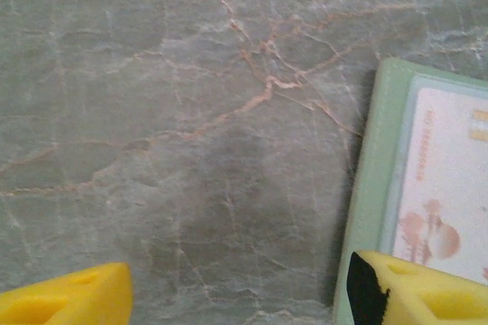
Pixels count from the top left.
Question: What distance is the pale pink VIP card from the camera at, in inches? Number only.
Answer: 5.4

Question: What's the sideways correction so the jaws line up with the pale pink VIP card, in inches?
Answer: right 3.5

